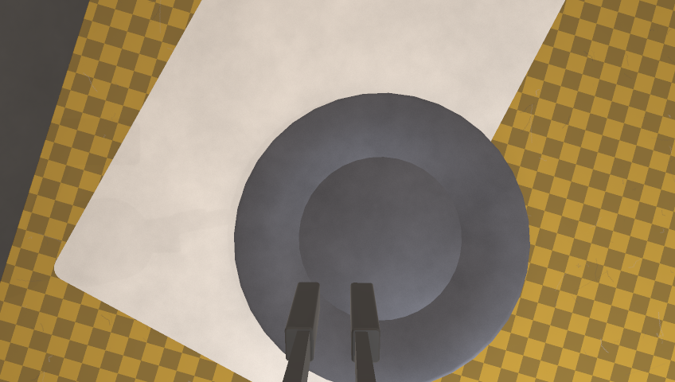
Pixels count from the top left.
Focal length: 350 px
[request] Not the pixel distance, the real one: how far is the plate at (387, 228) from the surface at (117, 355)?
[A] 19.8cm [B] 28.0cm
[reply] [B]
[request] Between the surface at (551, 215) and the surface at (609, 295), how far is it?
[A] 6.1cm [B] 9.5cm [C] 3.9cm
[reply] [B]
[request] Between the surface at (419, 343) and the surface at (395, 230), how far is it?
[A] 15.7cm [B] 7.0cm [C] 4.7cm [D] 10.5cm
[reply] [D]
[request] How far is the plate at (387, 228) from where the picture was taken?
[A] 50.8cm [B] 33.2cm
[reply] [B]
[request] If you measured straight from the surface at (70, 321) to the surface at (422, 48) with a ruler, what would you get?
[A] 42.2cm [B] 22.3cm
[reply] [A]
[request] Camera distance of the surface at (609, 295)?
[A] 34.0cm [B] 55.7cm
[reply] [A]
[request] Tell me the distance from the viewpoint to the surface at (70, 321).
[A] 60.1cm [B] 33.1cm
[reply] [B]
[request] So is the surface at (395, 230) further from the camera than 20cm, would you say?
[A] Yes [B] No
[reply] [A]
